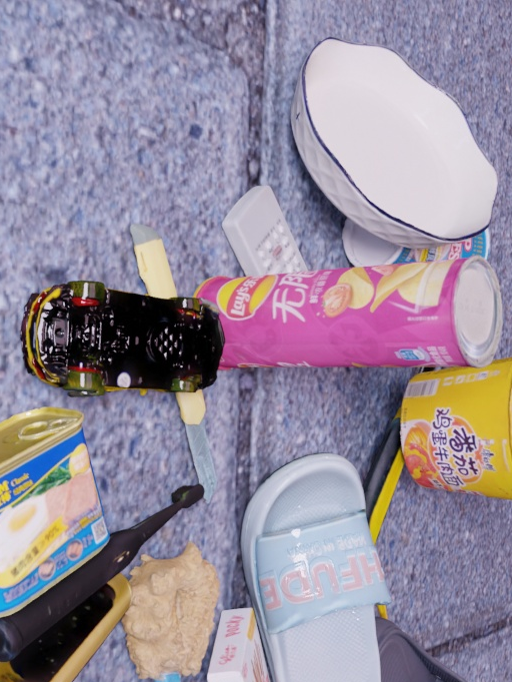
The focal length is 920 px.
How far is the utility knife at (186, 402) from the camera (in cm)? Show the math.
Opposite edges: (138, 225), (214, 488)
True size across the view ≈ 19.6 cm
Size in the image = sqrt((214 - 138)^2 + (488 - 225)^2) = 274 px
Distance = focal length * true size / size in the image = 920 * 19.6 / 274 = 65.8 cm
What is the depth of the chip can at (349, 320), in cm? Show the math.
Opposite edges: (222, 331), (501, 310)
True size across the view ≈ 19.1 cm
Size in the image = sqrt((501 - 222)^2 + (331 - 310)^2) = 280 px
Distance = focal length * true size / size in the image = 920 * 19.1 / 280 = 62.8 cm
